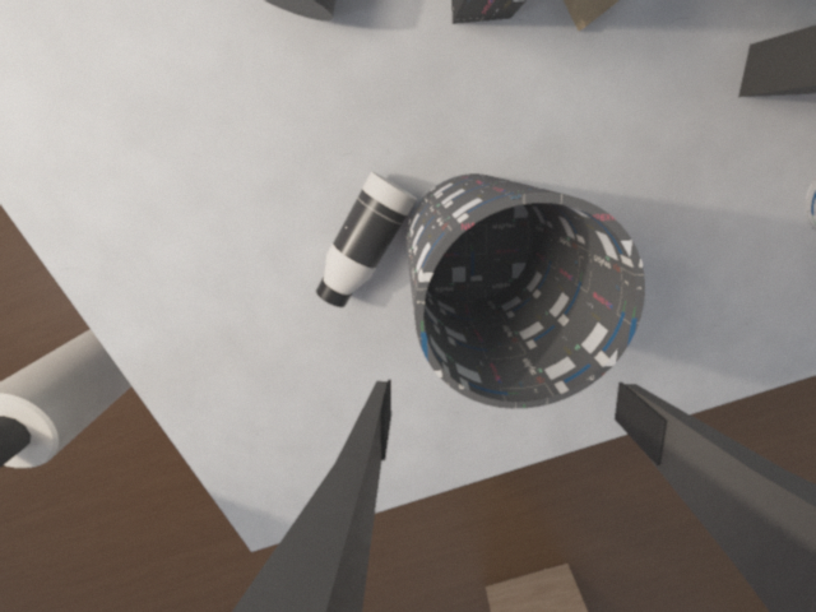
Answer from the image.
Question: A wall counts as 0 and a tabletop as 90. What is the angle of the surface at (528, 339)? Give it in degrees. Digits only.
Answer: 0

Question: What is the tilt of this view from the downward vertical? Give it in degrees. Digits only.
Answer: 21

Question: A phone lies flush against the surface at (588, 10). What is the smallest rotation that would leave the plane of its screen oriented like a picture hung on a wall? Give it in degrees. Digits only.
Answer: 90

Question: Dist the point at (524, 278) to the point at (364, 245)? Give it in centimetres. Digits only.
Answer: 14.5

